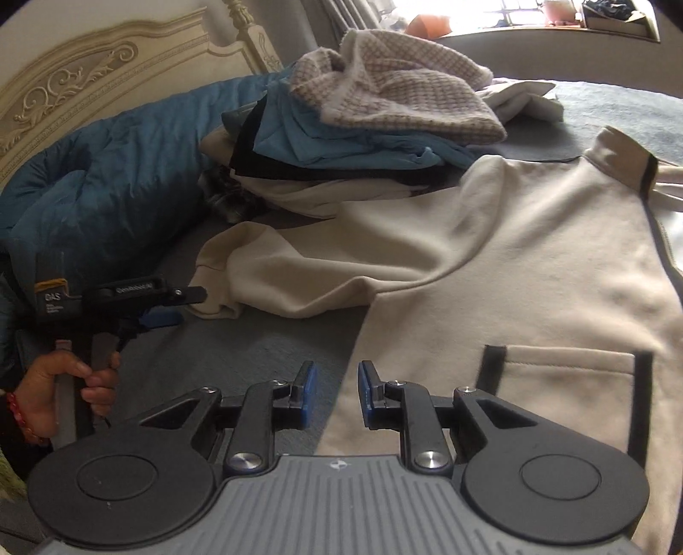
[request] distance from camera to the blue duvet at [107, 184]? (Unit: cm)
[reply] Around 49.4 cm
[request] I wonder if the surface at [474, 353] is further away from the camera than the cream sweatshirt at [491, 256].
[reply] No
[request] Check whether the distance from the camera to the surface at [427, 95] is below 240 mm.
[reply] No
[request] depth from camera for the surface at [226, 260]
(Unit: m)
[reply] Around 0.392 m
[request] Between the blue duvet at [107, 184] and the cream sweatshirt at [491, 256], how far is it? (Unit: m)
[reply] Around 0.673 m
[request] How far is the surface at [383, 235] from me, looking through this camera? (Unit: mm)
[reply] Around 312 mm
